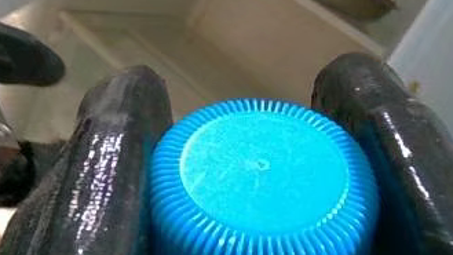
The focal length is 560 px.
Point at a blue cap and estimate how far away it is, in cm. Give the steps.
Position in the image: (265, 199)
Edges: (153, 222), (375, 222)
Size in the image = 375 − 153 = 222 px
Actual size ≈ 2.7 cm
Depth = focal length × actual size ÷ size in the image = 560 × 2.7 ÷ 222 = 6.8 cm
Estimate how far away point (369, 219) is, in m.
0.07
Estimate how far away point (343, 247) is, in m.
0.06
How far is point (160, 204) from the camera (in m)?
0.07
